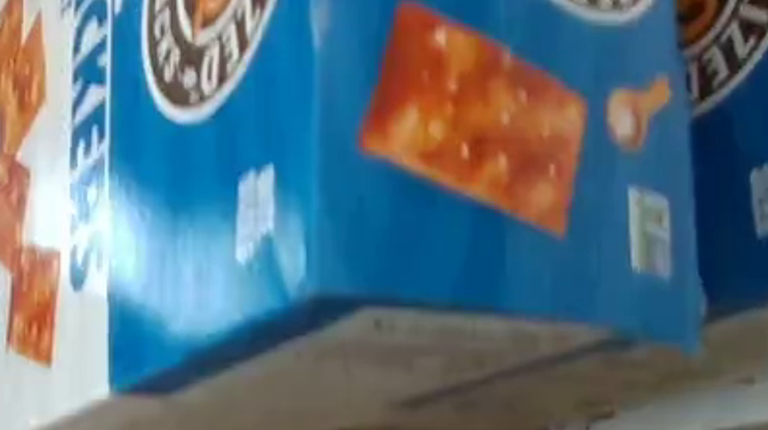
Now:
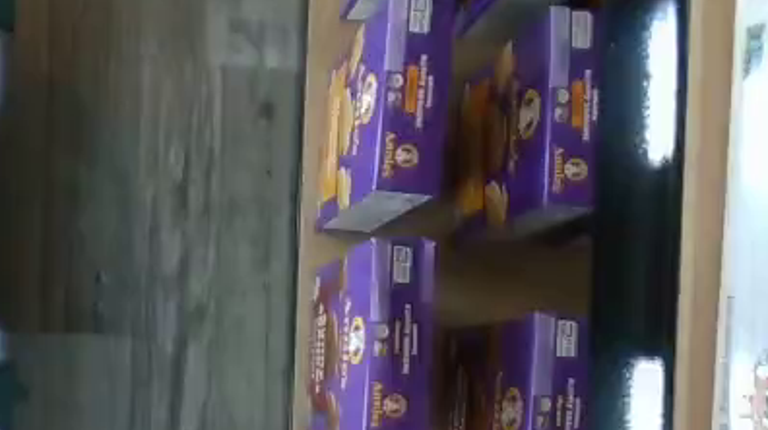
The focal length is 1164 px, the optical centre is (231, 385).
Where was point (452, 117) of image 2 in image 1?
out of view
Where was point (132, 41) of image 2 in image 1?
out of view
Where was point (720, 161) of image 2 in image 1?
out of view
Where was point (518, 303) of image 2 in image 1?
out of view
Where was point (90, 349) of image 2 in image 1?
out of view
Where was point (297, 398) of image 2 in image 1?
out of view
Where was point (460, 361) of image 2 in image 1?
out of view
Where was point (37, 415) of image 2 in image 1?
out of view
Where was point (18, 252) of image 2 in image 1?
out of view
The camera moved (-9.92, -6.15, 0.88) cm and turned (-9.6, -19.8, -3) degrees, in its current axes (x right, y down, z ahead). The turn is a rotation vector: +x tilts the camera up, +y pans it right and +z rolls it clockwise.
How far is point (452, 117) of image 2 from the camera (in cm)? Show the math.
Same point in image 1: out of view, so can't triangulate
Depth by eye ≈ 99.8 cm
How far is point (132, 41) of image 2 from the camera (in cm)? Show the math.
Same point in image 1: out of view, so can't triangulate
Depth by eye ≈ 105.1 cm
